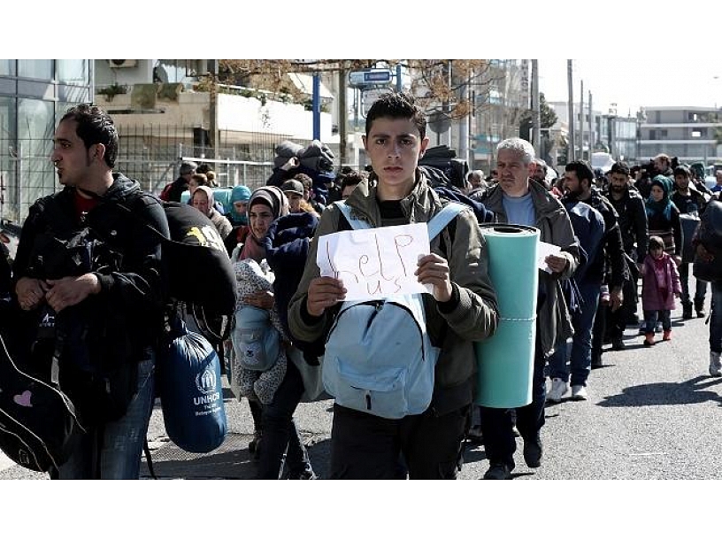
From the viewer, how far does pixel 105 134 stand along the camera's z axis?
4273mm

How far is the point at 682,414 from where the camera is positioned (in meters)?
9.16

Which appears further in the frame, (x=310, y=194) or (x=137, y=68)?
(x=137, y=68)

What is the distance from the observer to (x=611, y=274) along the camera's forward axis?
10.1 meters

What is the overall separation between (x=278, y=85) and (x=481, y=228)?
16.9m

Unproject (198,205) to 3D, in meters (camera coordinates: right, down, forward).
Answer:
(-1.46, -0.58, 10.34)

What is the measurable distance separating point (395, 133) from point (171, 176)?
2391 centimetres

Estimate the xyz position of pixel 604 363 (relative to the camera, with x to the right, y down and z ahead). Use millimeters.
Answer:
(2567, 983, 12125)

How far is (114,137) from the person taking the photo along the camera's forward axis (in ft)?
14.2

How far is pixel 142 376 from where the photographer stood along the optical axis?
13.8 ft

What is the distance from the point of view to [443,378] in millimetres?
3971

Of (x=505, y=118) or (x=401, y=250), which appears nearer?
(x=401, y=250)

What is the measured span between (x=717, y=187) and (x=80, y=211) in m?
24.4

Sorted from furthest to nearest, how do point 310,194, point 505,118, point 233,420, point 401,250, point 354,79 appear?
point 505,118 > point 354,79 > point 310,194 > point 233,420 > point 401,250

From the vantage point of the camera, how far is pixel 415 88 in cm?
2794

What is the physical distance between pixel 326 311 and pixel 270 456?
232 centimetres

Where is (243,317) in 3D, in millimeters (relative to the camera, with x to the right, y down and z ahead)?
(-661, 267, 6492)

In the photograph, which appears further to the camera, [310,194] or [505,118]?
[505,118]

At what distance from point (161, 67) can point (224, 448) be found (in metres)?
34.7

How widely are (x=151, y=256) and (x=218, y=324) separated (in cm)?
54

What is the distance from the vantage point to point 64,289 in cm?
393

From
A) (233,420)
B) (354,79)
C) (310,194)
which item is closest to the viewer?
(233,420)

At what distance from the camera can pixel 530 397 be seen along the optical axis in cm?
437
